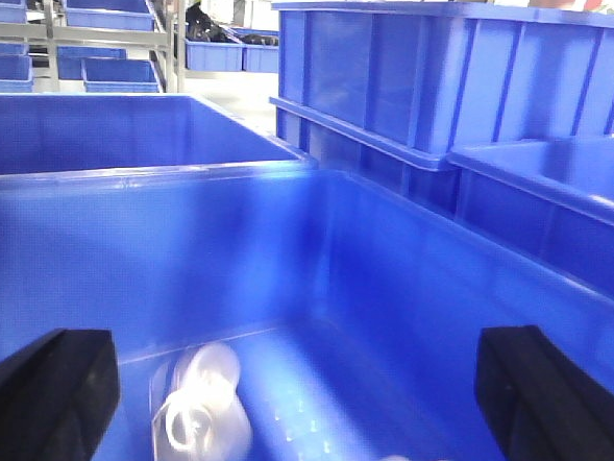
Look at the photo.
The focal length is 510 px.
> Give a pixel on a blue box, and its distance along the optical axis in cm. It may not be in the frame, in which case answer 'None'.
409,287, 41 cm
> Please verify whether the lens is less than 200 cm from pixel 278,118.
yes
